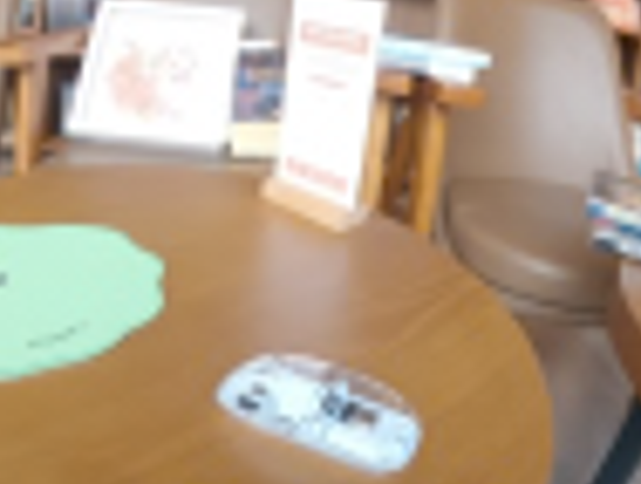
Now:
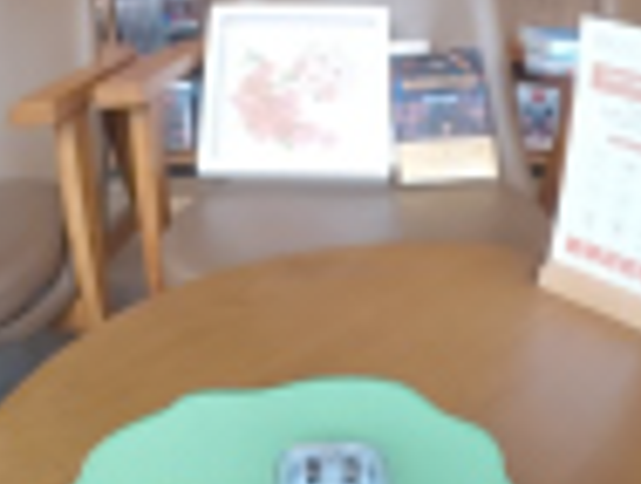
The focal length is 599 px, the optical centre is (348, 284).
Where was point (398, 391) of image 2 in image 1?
[114, 234]
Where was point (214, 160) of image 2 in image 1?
[83, 122]
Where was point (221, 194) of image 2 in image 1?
[84, 149]
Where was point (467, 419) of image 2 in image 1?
[154, 253]
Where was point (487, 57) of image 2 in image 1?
hidden
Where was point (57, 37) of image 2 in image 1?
out of view
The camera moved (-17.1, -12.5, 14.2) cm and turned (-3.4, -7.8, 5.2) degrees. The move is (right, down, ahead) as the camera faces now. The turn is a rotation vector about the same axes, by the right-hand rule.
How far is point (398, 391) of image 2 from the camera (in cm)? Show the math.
Match in image 1: (114, 234)
Lens distortion: too large to triangulate
Depth ≈ 37.6 cm
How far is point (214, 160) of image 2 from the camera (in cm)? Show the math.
Match in image 1: (83, 122)
Lens distortion: too large to triangulate
Depth ≈ 89.7 cm
